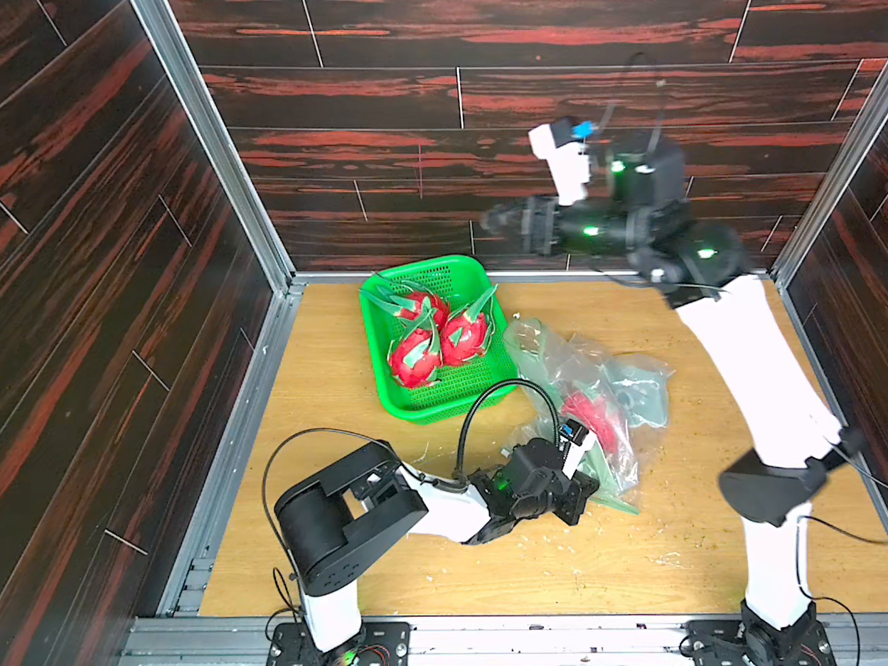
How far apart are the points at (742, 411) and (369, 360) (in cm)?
67.2
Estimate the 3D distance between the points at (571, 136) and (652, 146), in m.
0.127
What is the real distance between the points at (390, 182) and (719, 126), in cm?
63.6
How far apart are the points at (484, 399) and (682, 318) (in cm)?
39.5
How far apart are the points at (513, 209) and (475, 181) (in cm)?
48.6
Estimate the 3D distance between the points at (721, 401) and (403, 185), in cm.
76.7
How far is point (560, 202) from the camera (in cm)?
56.7
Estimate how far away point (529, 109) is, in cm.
92.8
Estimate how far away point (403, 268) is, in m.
1.128
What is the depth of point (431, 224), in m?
1.132
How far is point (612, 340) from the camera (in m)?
1.148
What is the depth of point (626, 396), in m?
1.020
